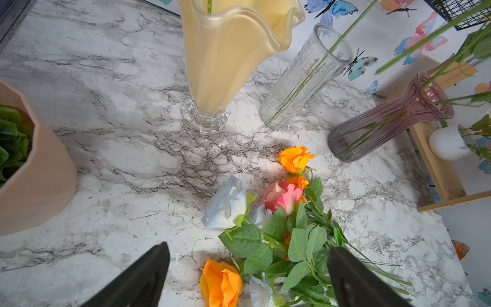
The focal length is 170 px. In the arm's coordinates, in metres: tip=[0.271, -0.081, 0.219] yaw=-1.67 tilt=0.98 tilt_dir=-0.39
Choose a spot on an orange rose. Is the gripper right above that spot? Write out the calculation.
Orange rose: at (220, 280)
Where the gripper would land: (195, 249)
Error right in the picture: about 0.032 m
Error up in the picture: about -0.035 m
Picture right, in the arm's axes = (cos(yaw), sin(yaw)) = (cos(-1.67), sin(-1.67)) = (-0.099, -0.995)
Picture up, in the arm's axes = (-sin(yaw), cos(yaw)) = (0.995, -0.099)
Move = error right * picture right + error up * picture up = 0.032 * (-0.099, -0.995) + (-0.035) * (0.995, -0.099) = (-0.038, -0.028) m
New position = tip + move = (0.271, -0.081) + (-0.038, -0.028) = (0.233, -0.109) m
Distance to move = sqrt((-0.038)^2 + (-0.028)^2) = 0.047 m
Lined up (within 0.02 m)? 0.047 >= 0.02, so no
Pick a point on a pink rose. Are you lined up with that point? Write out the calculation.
Pink rose: at (282, 195)
Where the gripper would land: (195, 249)
Error right in the picture: about 0.116 m
Error up in the picture: about 0.072 m
Picture right, in the arm's axes = (cos(yaw), sin(yaw)) = (cos(-1.67), sin(-1.67)) = (-0.099, -0.995)
Picture up, in the arm's axes = (-sin(yaw), cos(yaw)) = (0.995, -0.099)
Move = error right * picture right + error up * picture up = 0.116 * (-0.099, -0.995) + 0.072 * (0.995, -0.099) = (0.060, -0.123) m
New position = tip + move = (0.271, -0.081) + (0.060, -0.123) = (0.331, -0.204) m
Distance to move = sqrt(0.060^2 + (-0.123)^2) = 0.137 m
Lined up (within 0.02 m)? 0.137 >= 0.02, so no
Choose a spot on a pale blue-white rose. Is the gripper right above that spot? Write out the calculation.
Pale blue-white rose: at (227, 205)
Where the gripper would land: (195, 249)
Error right in the picture: about 0.018 m
Error up in the picture: about 0.045 m
Picture right, in the arm's axes = (cos(yaw), sin(yaw)) = (cos(-1.67), sin(-1.67)) = (-0.099, -0.995)
Picture up, in the arm's axes = (-sin(yaw), cos(yaw)) = (0.995, -0.099)
Move = error right * picture right + error up * picture up = 0.018 * (-0.099, -0.995) + 0.045 * (0.995, -0.099) = (0.043, -0.022) m
New position = tip + move = (0.271, -0.081) + (0.043, -0.022) = (0.314, -0.103) m
Distance to move = sqrt(0.043^2 + (-0.022)^2) = 0.048 m
Lined up (within 0.02 m)? 0.048 >= 0.02, so no
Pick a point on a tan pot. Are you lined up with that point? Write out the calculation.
Tan pot: at (48, 191)
Where the gripper would land: (195, 249)
Error right in the picture: about -0.167 m
Error up in the picture: about 0.054 m
Picture right, in the arm's axes = (cos(yaw), sin(yaw)) = (cos(-1.67), sin(-1.67)) = (-0.099, -0.995)
Picture up, in the arm's axes = (-sin(yaw), cos(yaw)) = (0.995, -0.099)
Move = error right * picture right + error up * picture up = -0.167 * (-0.099, -0.995) + 0.054 * (0.995, -0.099) = (0.070, 0.161) m
New position = tip + move = (0.271, -0.081) + (0.070, 0.161) = (0.341, 0.080) m
Distance to move = sqrt(0.070^2 + 0.161^2) = 0.176 m
Lined up (within 0.02 m)? 0.176 >= 0.02, so no
